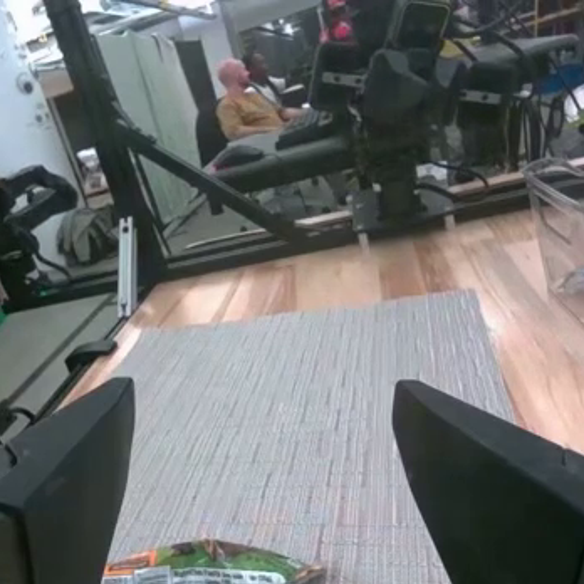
Would a 3in advance of the TCP along its approach vector fall short of the tan bar seen at (210, 576)? Answer: yep
wrist cam says up or down from the tool axis for the tan bar seen at (210, 576)? Answer: down
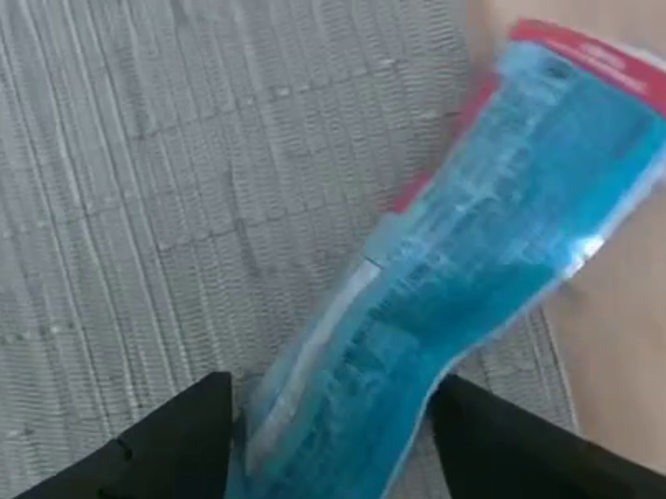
wrist cam says up or down from the tool axis for the blue bar seen at (447, 314)? Answer: up
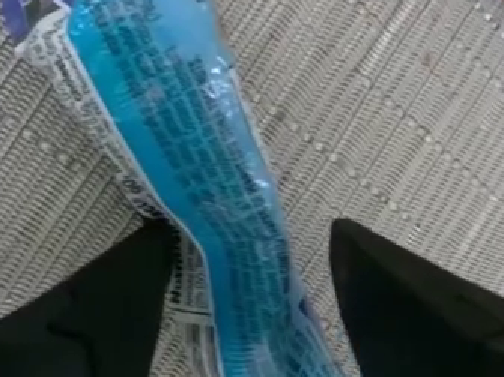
wrist cam says up or down from the tool axis for the blue oatmeal-raisin bar seen at (172, 185)? Answer: up
